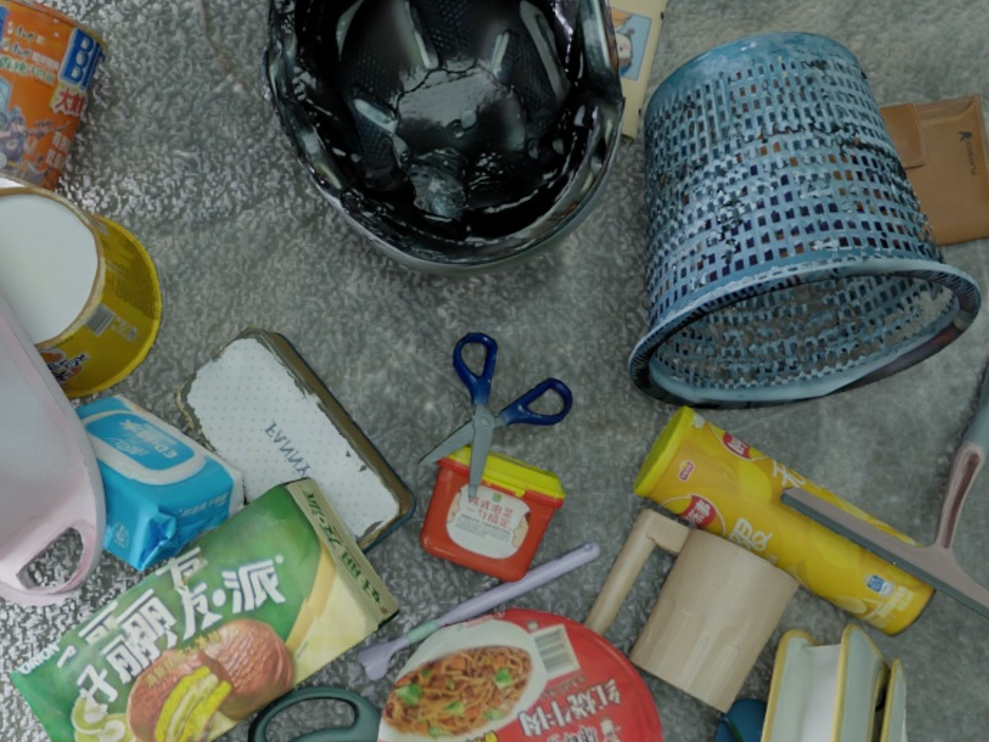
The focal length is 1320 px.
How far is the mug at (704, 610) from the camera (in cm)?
92.2
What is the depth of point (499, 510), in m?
0.87
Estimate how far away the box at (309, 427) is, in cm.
91.3
